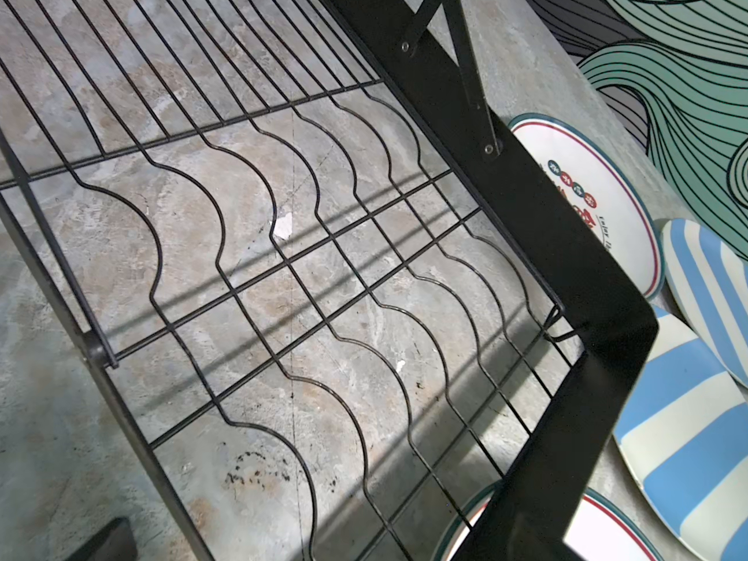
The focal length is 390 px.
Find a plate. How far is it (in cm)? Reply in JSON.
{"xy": [591, 182], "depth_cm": 42.2}
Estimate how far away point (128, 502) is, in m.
0.163
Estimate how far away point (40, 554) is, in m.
0.147
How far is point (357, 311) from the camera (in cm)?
23.4
